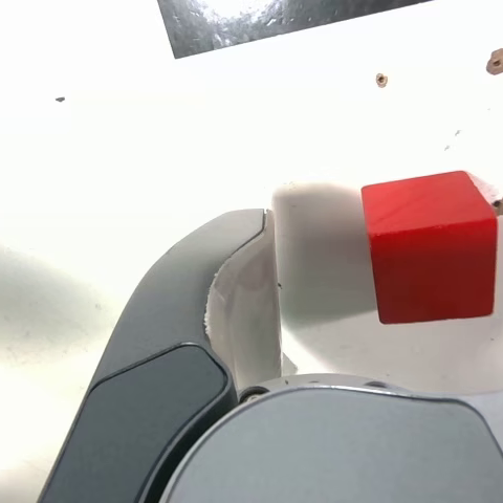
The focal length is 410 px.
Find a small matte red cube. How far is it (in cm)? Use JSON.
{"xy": [428, 247], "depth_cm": 13.2}
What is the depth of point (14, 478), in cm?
35.5
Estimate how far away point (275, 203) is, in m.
0.177
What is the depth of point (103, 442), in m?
0.061
